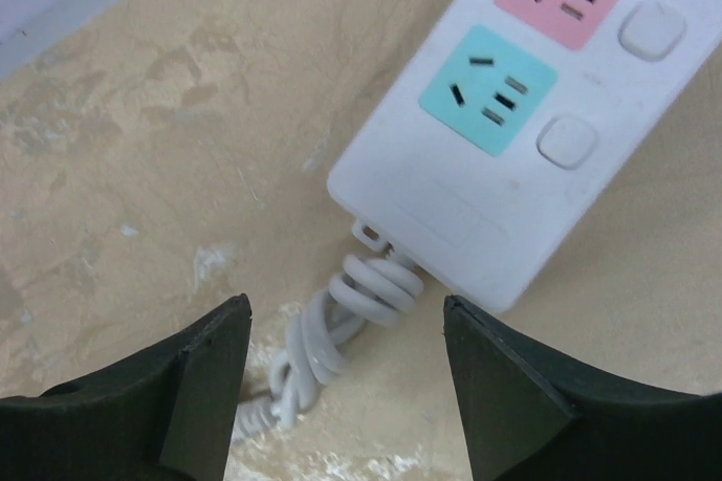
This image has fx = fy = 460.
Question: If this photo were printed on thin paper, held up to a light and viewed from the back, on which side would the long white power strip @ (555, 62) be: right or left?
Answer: left

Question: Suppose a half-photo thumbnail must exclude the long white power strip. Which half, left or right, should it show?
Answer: left

